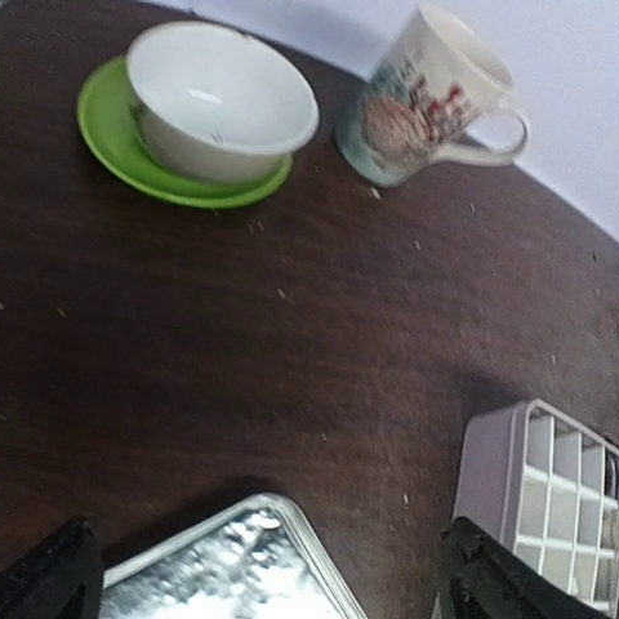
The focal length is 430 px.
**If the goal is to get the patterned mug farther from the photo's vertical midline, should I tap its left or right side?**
Left

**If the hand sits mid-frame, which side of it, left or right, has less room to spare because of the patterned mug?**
Right

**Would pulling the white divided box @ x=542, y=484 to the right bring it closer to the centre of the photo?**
No

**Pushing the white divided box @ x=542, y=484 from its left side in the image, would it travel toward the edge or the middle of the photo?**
The edge

